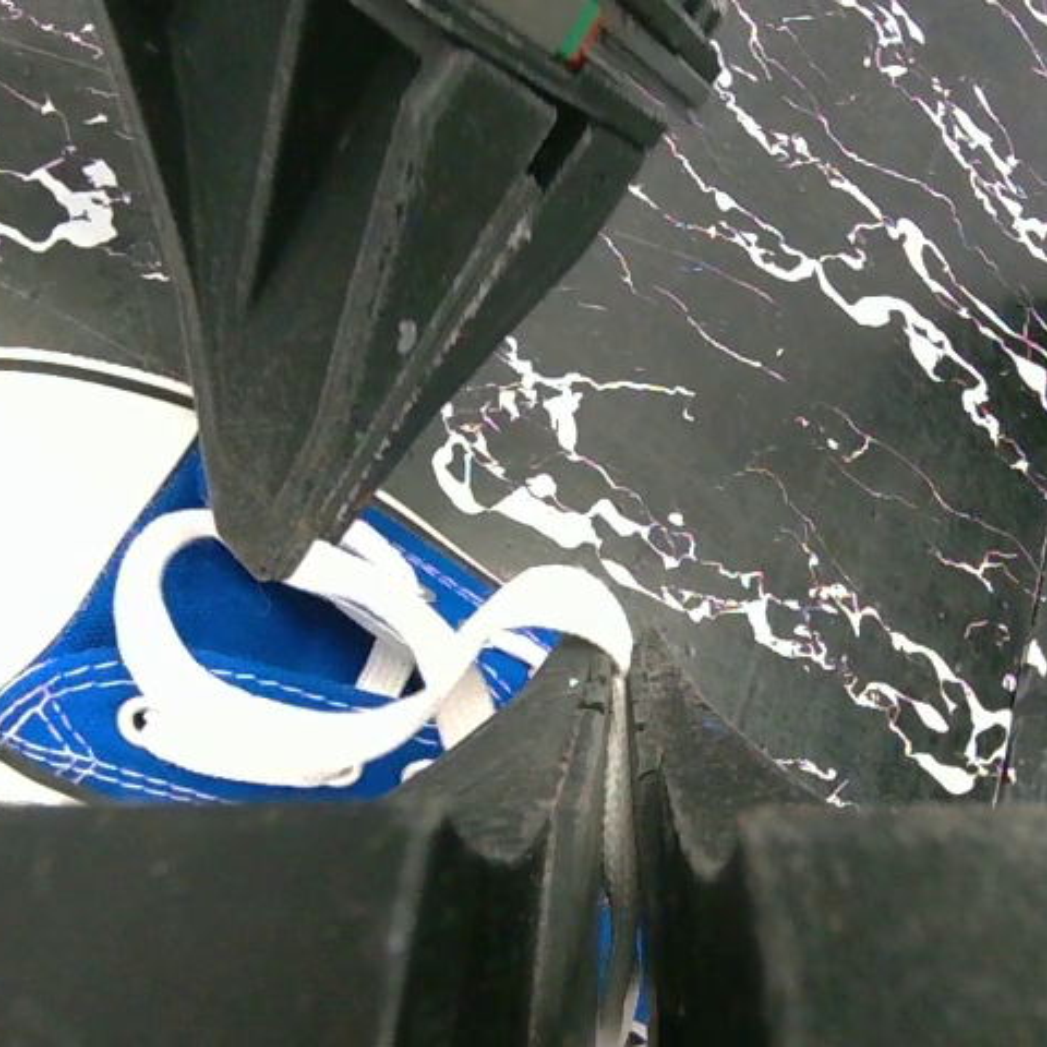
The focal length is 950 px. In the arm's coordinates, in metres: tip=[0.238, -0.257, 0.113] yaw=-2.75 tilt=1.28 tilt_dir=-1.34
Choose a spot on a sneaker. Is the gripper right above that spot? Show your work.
Sneaker: pixel (22, 598)
Where the gripper would land: (428, 729)
Gap right in the image ≈ -0.086 m
Gap up in the image ≈ 0.009 m
Image right, in the arm's axes = (cos(yaw), sin(yaw)) = (cos(-2.75), sin(-2.75)) = (-0.924, -0.382)
Image up, in the arm's axes = (-sin(yaw), cos(yaw)) = (0.382, -0.924)
Move = gap right × image right + gap up × image up = -0.086 × (-0.924, -0.382) + 0.009 × (0.382, -0.924) = (0.083, 0.025) m
Goal = tip + move = (0.238, -0.257) + (0.083, 0.025) = (0.321, -0.232) m
Distance to move = √(0.083² + 0.025²) = 0.087 m
Lined up (within 0.02 m)? 0.087 ≥ 0.02, so no
